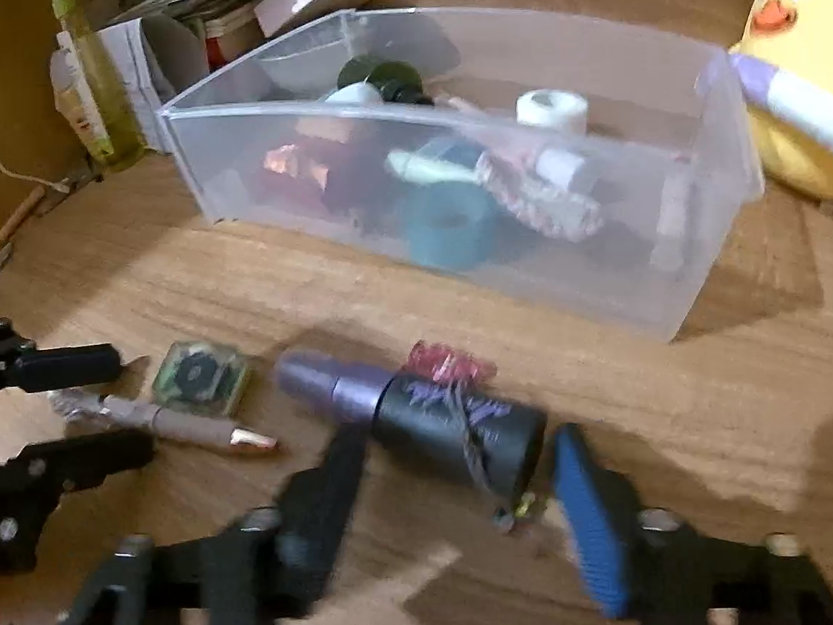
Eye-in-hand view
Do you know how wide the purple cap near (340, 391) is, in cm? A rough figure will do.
2cm.
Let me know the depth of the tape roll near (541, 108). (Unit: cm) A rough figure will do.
22cm.
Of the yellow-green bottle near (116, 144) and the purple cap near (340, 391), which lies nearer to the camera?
The purple cap.
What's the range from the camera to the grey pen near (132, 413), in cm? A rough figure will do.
14cm.
